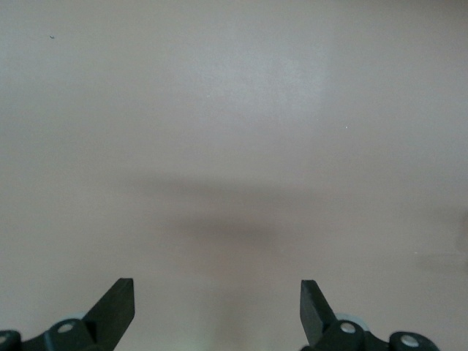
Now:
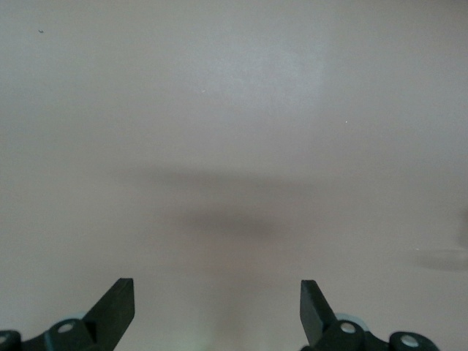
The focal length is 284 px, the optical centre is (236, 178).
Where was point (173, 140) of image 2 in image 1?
[177, 143]
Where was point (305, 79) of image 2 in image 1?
[306, 85]
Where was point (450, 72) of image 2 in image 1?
[447, 80]
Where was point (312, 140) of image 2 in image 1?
[313, 145]
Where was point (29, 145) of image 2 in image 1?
[36, 146]
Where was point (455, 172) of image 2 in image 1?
[452, 177]
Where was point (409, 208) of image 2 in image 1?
[408, 213]
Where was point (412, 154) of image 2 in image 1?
[411, 160]
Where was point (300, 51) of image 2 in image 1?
[302, 59]
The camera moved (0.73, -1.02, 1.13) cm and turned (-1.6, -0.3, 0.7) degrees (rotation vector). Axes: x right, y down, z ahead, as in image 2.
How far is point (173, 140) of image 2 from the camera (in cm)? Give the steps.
Same point in image 1: (177, 143)
Lens distortion: small
With the camera's turn undone = (177, 143) rotated by (1.6, 0.3, -0.7) degrees = (178, 136)
Disparity in x = 178 - 173 = 5 px, too small to triangulate
Depth ~ 54.7 cm
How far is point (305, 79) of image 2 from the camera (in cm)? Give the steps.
Same point in image 1: (306, 85)
Lens distortion: small
With the camera's turn undone = (306, 85) rotated by (1.6, 0.3, -0.7) degrees = (307, 75)
Disparity in y = 75 - 79 = -4 px, too small to triangulate
Depth ~ 51.7 cm
